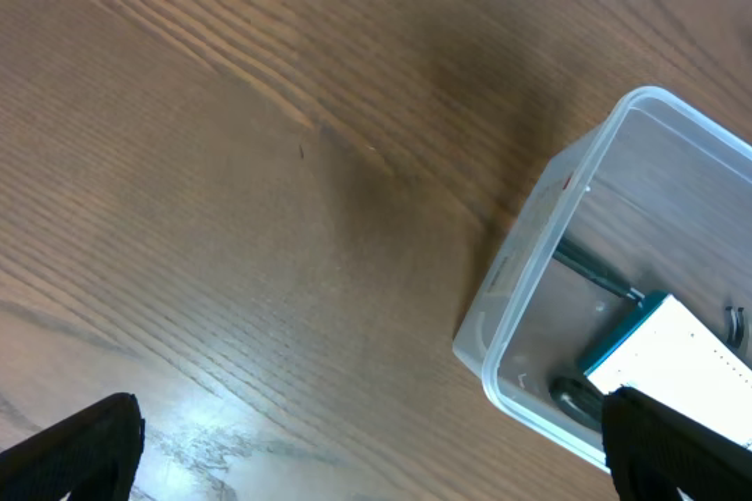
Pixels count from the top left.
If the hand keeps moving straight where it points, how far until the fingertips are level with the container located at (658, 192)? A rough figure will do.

26 cm.

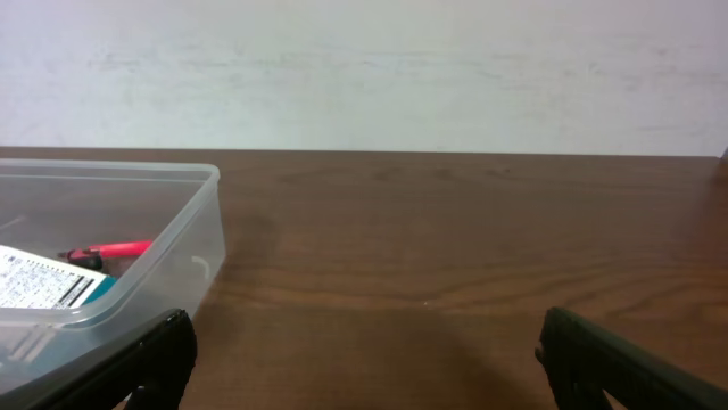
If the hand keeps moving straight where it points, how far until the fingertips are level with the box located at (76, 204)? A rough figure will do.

27 cm.

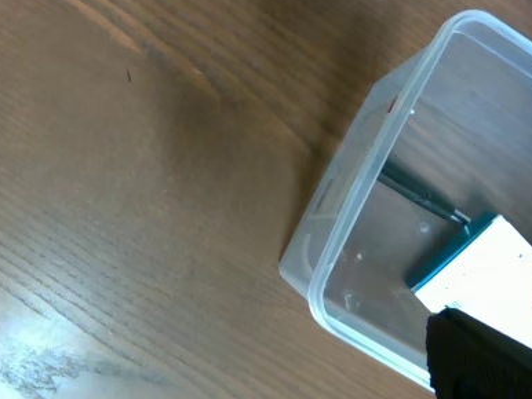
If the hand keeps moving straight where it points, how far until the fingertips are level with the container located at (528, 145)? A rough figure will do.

25 cm.

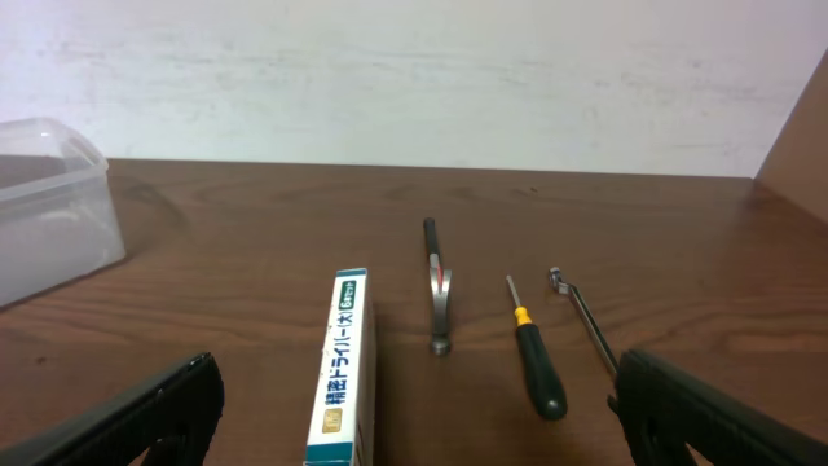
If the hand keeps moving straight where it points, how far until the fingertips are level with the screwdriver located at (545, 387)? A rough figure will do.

13 cm.

